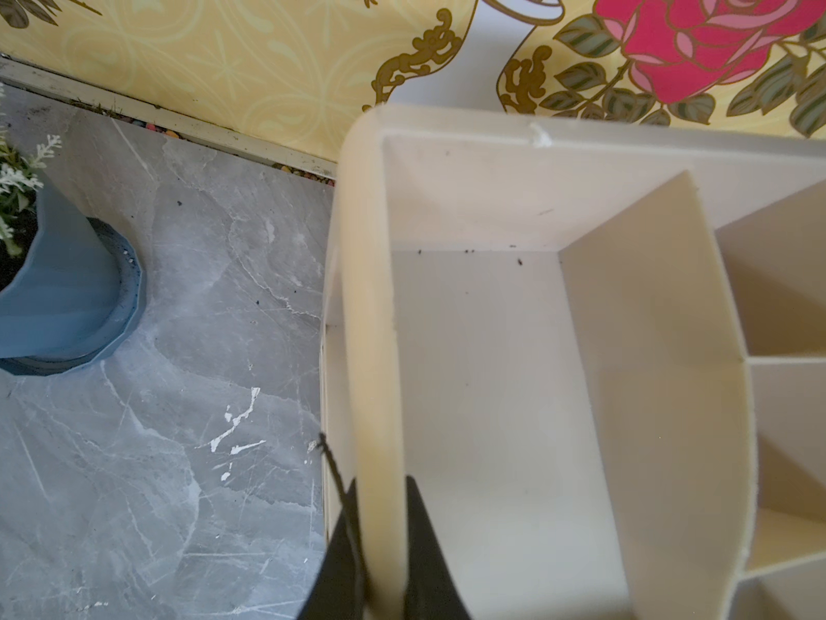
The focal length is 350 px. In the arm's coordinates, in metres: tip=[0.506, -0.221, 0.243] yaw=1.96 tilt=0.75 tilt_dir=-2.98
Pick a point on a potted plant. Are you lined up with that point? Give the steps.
Potted plant: pixel (8, 282)
Where the gripper would land, going straight down: (377, 497)
Error right in the picture ≈ -0.188 m
Error up in the picture ≈ 0.084 m
Picture right, in the arm's axes = (cos(yaw), sin(yaw)) = (cos(1.96), sin(1.96)) = (-0.379, 0.925)
Picture up, in the arm's axes = (-sin(yaw), cos(yaw)) = (-0.925, -0.379)
Move = error right × picture right + error up × picture up = -0.188 × (-0.379, 0.925) + 0.084 × (-0.925, -0.379) = (-0.006, -0.206) m
Goal = tip + move = (0.506, -0.221) + (-0.006, -0.206) = (0.500, -0.427) m
Distance to move = √((-0.006)² + (-0.206)²) = 0.206 m
Lined up (within 0.02 m)? 0.206 ≥ 0.02, so no
